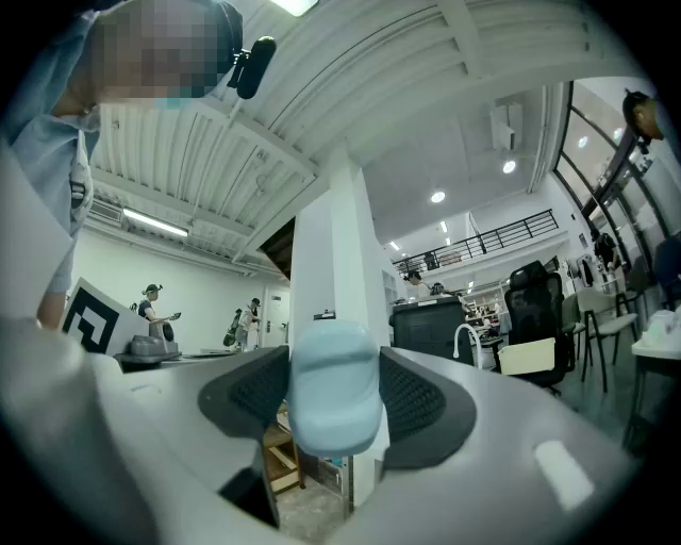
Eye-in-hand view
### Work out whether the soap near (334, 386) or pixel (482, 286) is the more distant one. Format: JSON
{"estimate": "pixel (482, 286)"}

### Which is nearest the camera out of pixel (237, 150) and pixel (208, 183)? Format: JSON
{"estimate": "pixel (237, 150)"}

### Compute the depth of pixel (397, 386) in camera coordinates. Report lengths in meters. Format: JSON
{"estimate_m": 0.08}

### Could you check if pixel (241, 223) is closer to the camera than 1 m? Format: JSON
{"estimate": false}

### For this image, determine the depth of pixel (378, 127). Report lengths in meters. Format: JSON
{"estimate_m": 1.08}

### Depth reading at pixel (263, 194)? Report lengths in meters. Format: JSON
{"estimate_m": 1.95}

